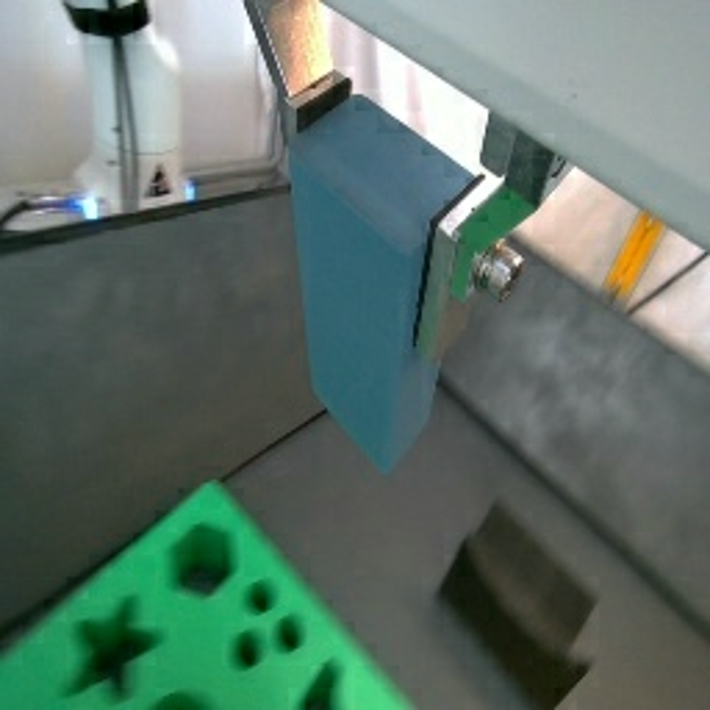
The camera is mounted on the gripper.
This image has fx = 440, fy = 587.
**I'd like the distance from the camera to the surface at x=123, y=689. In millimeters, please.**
Approximately 312 mm.

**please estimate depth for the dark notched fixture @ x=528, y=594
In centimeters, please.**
Looks like 45.1 cm.

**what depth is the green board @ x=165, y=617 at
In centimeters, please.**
Looks like 31.4 cm.

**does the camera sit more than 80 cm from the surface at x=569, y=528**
No

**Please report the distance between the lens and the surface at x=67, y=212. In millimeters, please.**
Estimated at 587 mm.

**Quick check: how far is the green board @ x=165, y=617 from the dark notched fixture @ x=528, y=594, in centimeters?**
It comes to 35.4 cm.

